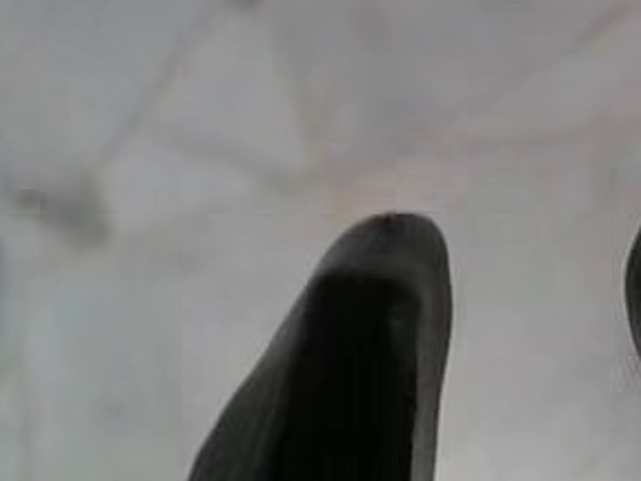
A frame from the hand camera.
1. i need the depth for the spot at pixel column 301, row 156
Roughly 766 mm from the viewpoint.
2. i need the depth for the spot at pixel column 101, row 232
Roughly 847 mm from the viewpoint.
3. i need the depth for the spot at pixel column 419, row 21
Roughly 729 mm from the viewpoint.
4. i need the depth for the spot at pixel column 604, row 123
Roughly 634 mm from the viewpoint.
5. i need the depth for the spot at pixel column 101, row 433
Roughly 853 mm from the viewpoint.
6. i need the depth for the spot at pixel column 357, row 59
Roughly 748 mm from the viewpoint.
